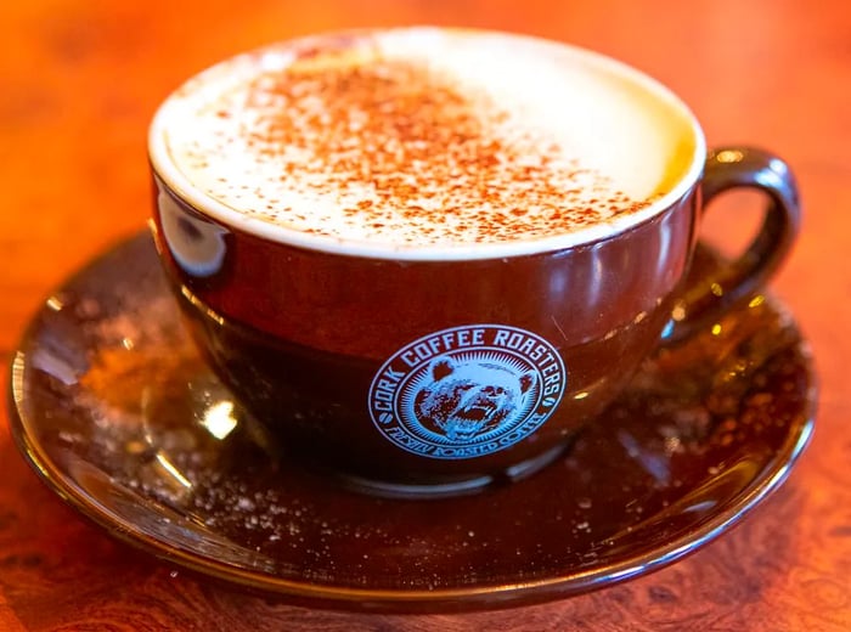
Q1. Say the depth of the saucer located at (393, 551). Answer in centimeters.
A1. 27.8 cm

Q2. How far does the camera sit from the cup rim located at (435, 249) (centimeters)?
A2. 25.7 cm

Q3. what's the real distance the saucer located at (393, 551) to the cup rim located at (435, 249)
Answer in centimeters.
A3. 5.9 cm

